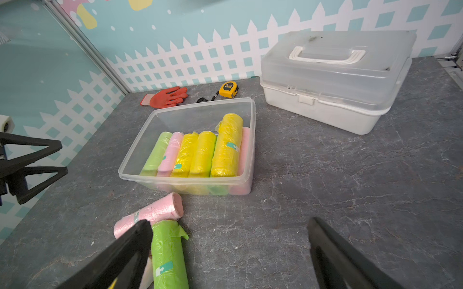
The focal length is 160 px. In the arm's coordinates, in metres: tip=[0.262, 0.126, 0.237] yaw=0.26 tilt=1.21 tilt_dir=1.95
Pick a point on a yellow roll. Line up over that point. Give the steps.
Yellow roll: at (225, 160)
Spot straight below the gripper: (269, 273)
Offset right in the picture ~ -0.045 m
Offset up in the picture ~ 0.145 m
Picture right, in the arm's axes = (cos(yaw), sin(yaw)) = (cos(0.26), sin(0.26)) = (0.966, 0.257)
Picture up, in the arm's axes = (-sin(yaw), cos(yaw)) = (-0.257, 0.966)
Move = offset right * picture right + offset up * picture up = -0.045 * (0.966, 0.257) + 0.145 * (-0.257, 0.966) = (-0.081, 0.129) m
Target = tip + move = (0.262, 0.126) + (-0.081, 0.129) = (0.181, 0.255) m
Length of the move = sqrt((-0.081)**2 + 0.129**2) = 0.152 m
Lined up already (within 0.02 m)? 0.152 >= 0.02, so no
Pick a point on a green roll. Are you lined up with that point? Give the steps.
Green roll: at (169, 270)
Spot straight below the gripper: (269, 273)
Offset right in the picture ~ -0.154 m
Offset up in the picture ~ 0.002 m
Picture right, in the arm's axes = (cos(yaw), sin(yaw)) = (cos(0.26), sin(0.26)) = (0.966, 0.257)
Picture up, in the arm's axes = (-sin(yaw), cos(yaw)) = (-0.257, 0.966)
Move = offset right * picture right + offset up * picture up = -0.154 * (0.966, 0.257) + 0.002 * (-0.257, 0.966) = (-0.149, -0.038) m
Target = tip + move = (0.262, 0.126) + (-0.149, -0.038) = (0.113, 0.088) m
Length of the move = sqrt((-0.149)**2 + (-0.038)**2) = 0.154 m
Lined up (within 0.02 m)? 0.154 >= 0.02, so no
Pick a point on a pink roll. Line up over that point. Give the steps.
Pink roll: at (166, 209)
Spot straight below the gripper: (269, 273)
Offset right in the picture ~ -0.185 m
Offset up in the picture ~ 0.095 m
Picture right, in the arm's axes = (cos(yaw), sin(yaw)) = (cos(0.26), sin(0.26)) = (0.966, 0.257)
Picture up, in the arm's axes = (-sin(yaw), cos(yaw)) = (-0.257, 0.966)
Move = offset right * picture right + offset up * picture up = -0.185 * (0.966, 0.257) + 0.095 * (-0.257, 0.966) = (-0.203, 0.044) m
Target = tip + move = (0.262, 0.126) + (-0.203, 0.044) = (0.059, 0.170) m
Length of the move = sqrt((-0.203)**2 + 0.044**2) = 0.208 m
Lined up already (within 0.02 m)? 0.208 >= 0.02, so no
